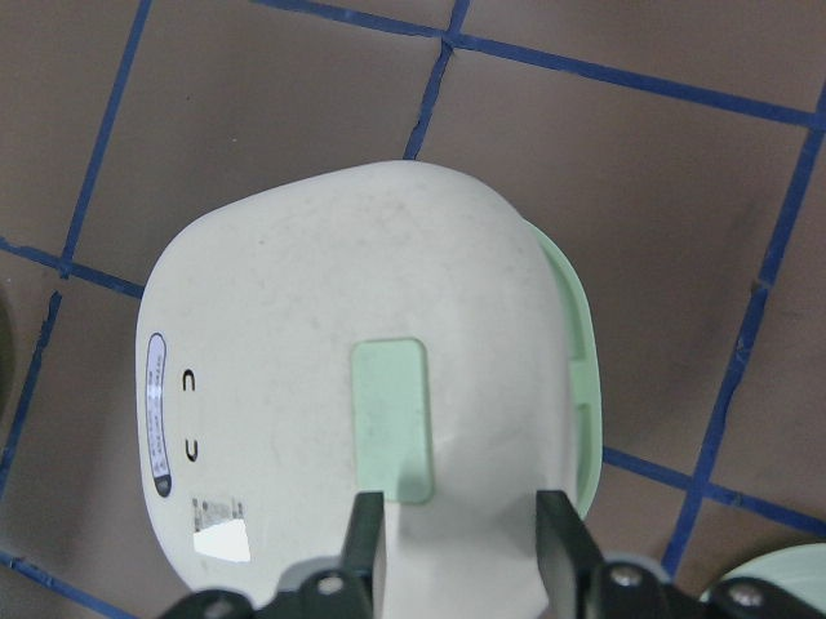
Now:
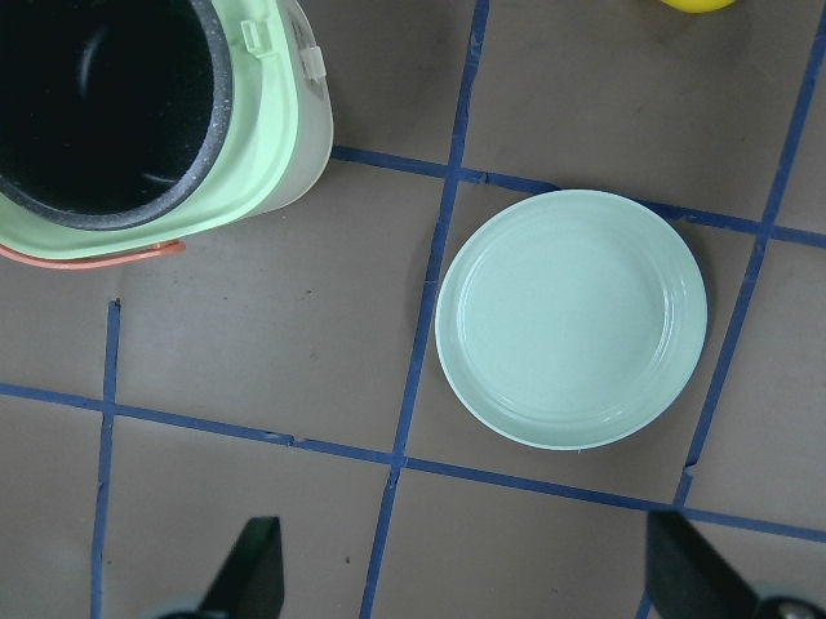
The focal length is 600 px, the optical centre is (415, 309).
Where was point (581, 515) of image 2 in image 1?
out of view
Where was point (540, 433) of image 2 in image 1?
out of view
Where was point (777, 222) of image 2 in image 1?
out of view
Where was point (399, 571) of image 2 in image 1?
out of view
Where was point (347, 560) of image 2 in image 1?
out of view
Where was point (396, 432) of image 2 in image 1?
out of view
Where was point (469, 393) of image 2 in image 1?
out of view
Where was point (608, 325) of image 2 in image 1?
out of view
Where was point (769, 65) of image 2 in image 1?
out of view
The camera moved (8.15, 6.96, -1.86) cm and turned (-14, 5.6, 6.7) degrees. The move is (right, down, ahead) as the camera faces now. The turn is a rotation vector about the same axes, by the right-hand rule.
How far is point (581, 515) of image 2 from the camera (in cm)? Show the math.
Same point in image 1: out of view, so can't triangulate
Depth by eye ≈ 50.9 cm
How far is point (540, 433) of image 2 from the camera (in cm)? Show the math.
Same point in image 1: out of view, so can't triangulate
Depth by eye ≈ 48.2 cm
